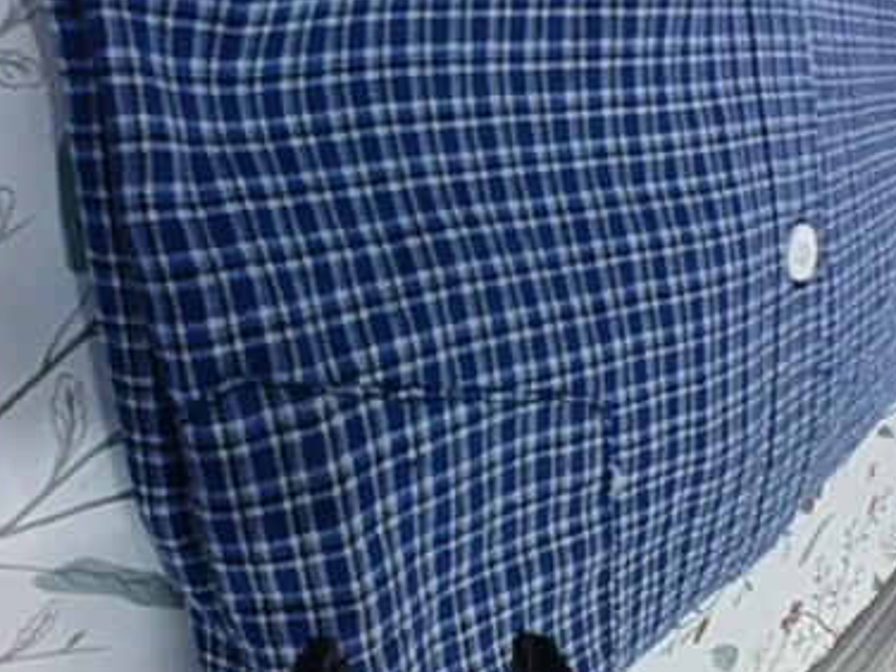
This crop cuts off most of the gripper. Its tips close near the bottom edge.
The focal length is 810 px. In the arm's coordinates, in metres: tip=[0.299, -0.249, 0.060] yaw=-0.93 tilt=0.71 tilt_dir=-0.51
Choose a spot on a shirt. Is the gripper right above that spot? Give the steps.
Shirt: at (501, 34)
Where the gripper would land: (330, 586)
Gap right in the image ≈ 0.042 m
Gap up in the image ≈ 0.081 m
Image right, in the arm's axes = (cos(yaw), sin(yaw)) = (cos(-0.93), sin(-0.93)) = (0.598, -0.802)
Image up, in the arm's axes = (-sin(yaw), cos(yaw)) = (0.802, 0.598)
Move = gap right × image right + gap up × image up = 0.042 × (0.598, -0.802) + 0.081 × (0.802, 0.598) = (0.090, 0.015) m
New position = tip + move = (0.299, -0.249) + (0.090, 0.015) = (0.389, -0.234) m
Distance to move = √(0.090² + 0.015²) = 0.091 m
Lined up (within 0.02 m)? 0.091 ≥ 0.02, so no
